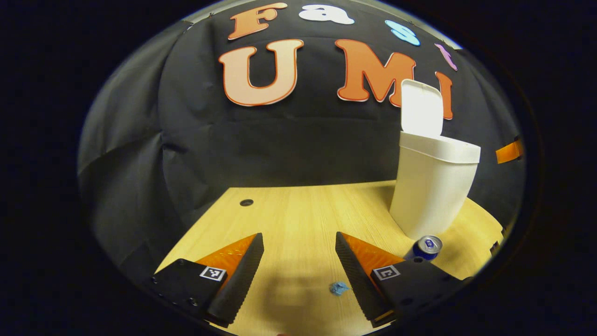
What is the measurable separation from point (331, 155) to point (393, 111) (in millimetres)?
322

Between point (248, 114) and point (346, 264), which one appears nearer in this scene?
point (346, 264)

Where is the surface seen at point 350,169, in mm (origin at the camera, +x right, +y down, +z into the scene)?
(212, -4, 569)

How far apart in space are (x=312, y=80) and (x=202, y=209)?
2.364 feet

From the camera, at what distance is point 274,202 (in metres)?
0.513

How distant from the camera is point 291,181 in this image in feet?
1.884

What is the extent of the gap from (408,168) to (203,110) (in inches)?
28.13

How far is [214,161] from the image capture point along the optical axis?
533 mm

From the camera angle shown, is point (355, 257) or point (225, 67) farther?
point (225, 67)

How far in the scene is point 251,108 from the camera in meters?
0.464

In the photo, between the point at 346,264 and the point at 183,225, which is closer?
the point at 346,264

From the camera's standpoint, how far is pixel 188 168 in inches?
18.86

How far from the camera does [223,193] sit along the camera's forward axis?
585mm

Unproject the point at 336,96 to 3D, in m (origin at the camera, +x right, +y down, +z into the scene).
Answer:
(0.131, -0.289, 0.445)

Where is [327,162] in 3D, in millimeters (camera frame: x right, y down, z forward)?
(110, -32, 553)

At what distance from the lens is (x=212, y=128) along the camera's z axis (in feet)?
1.606

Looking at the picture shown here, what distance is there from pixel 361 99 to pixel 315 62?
0.221 metres

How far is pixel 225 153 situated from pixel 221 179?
129 mm

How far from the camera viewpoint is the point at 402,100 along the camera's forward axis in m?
0.294

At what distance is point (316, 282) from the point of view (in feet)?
0.705

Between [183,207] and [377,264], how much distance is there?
66.3cm
